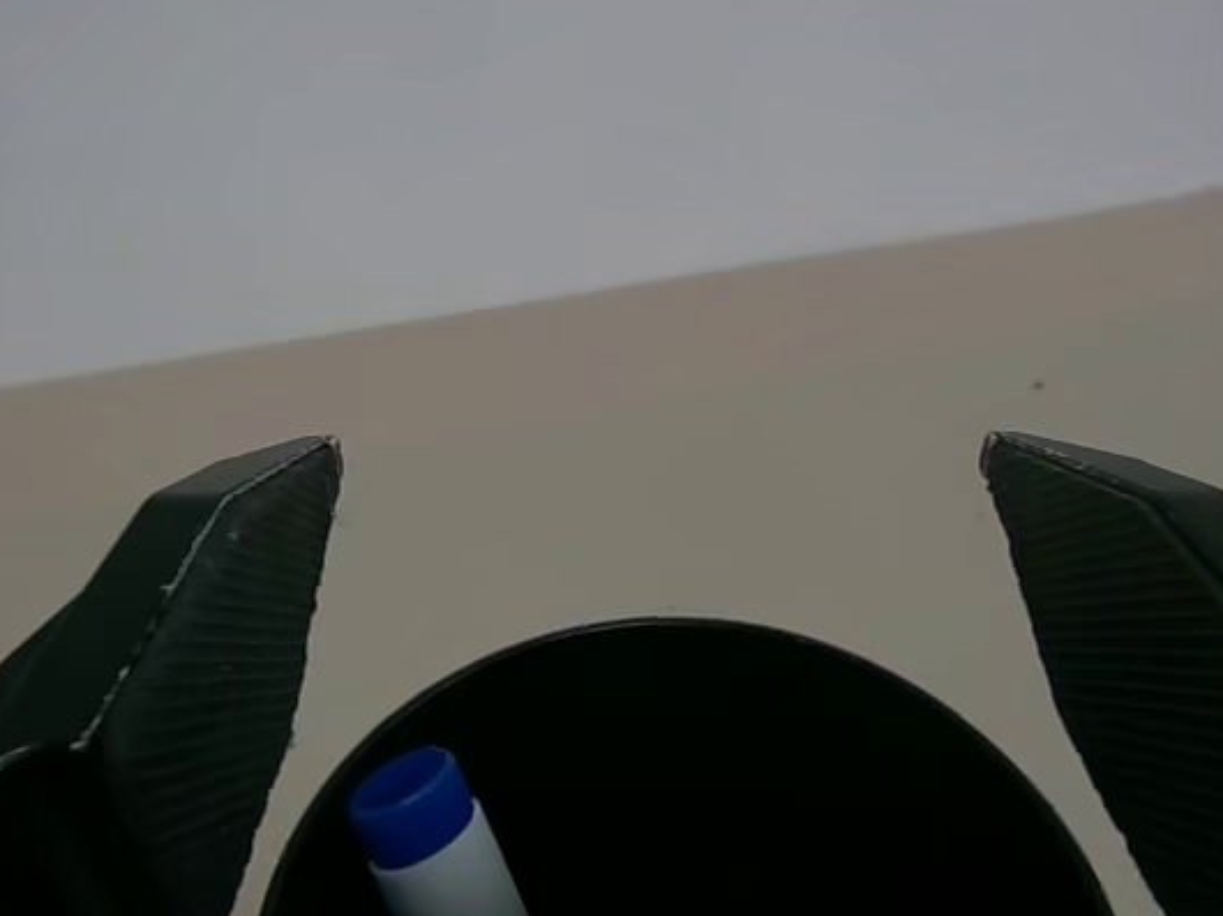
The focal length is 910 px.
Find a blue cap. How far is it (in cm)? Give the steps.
Position in the image: (411, 808)
Endpoints: (358, 835), (465, 781)
Size in pixels = √((465 − 358)² + (835 − 781)²) = 120 px
Physical size ≈ 1.7 cm
Depth = focal length × physical size / size in pixels = 910 × 1.7 / 120 = 12.9 cm
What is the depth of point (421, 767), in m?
0.139
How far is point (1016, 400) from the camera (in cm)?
43.6
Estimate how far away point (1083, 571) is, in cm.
8.3
